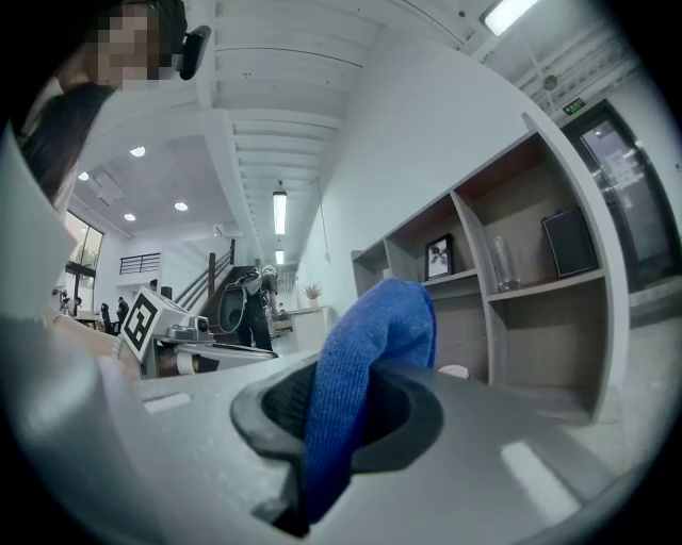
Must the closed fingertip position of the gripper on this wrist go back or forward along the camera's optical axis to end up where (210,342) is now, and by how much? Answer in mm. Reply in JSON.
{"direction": "forward", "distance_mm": 59}

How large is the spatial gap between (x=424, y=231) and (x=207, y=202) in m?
3.545

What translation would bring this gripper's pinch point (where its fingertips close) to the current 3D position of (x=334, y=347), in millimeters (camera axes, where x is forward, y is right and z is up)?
(-30, 3, 15)

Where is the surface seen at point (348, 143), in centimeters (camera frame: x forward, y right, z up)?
(119.0, 5.4, 113.0)

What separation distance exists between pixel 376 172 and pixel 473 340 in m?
0.982

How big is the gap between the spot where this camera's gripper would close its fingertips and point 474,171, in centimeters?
45.2

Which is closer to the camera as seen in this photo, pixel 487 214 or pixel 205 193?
pixel 487 214

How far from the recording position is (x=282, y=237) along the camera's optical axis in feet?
12.546

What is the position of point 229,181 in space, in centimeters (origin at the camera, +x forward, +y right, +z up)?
(163.4, -143.4, 114.7)

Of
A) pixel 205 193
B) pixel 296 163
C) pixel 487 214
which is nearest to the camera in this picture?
pixel 487 214

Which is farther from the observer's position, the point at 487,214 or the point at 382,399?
the point at 487,214

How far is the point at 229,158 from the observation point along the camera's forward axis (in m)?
1.319

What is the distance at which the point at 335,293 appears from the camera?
179.2 cm

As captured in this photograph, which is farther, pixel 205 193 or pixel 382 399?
pixel 205 193

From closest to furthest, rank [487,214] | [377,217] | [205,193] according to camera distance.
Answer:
[487,214], [377,217], [205,193]

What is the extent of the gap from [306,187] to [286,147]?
31.20 inches

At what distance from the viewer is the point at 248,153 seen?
5.116 ft

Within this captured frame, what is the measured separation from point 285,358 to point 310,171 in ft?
8.316

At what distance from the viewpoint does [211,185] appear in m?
2.033

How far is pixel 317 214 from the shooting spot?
7.584 feet

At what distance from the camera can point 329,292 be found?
1967mm

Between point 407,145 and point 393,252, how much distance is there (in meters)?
0.549

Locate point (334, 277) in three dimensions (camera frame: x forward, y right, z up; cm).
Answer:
(177.5, -9.7, -6.2)

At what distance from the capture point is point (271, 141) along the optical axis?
1.483m

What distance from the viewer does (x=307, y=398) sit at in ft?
0.242

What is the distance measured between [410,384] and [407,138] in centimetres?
93.5

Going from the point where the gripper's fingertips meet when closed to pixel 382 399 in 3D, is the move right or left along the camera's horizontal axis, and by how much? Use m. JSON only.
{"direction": "right", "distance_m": 0.027}
